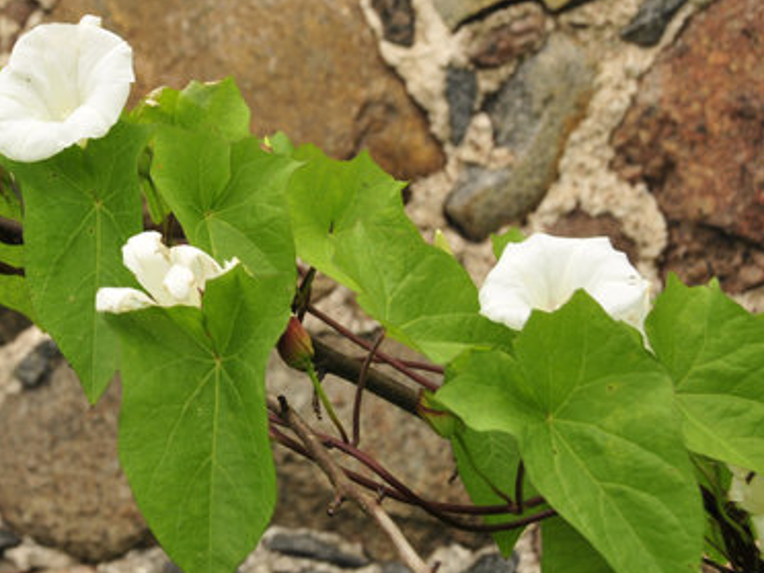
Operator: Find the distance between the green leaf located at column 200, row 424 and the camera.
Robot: About 23.1 inches.
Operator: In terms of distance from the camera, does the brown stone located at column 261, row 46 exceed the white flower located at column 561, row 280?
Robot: Yes.
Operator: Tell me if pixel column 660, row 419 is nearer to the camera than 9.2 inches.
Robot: No.
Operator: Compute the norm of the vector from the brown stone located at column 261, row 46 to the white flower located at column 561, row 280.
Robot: About 17.2 inches.
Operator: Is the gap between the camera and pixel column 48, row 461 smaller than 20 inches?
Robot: No.
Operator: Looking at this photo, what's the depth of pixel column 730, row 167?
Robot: About 36.3 inches.
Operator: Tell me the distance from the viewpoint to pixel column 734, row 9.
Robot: About 36.4 inches.
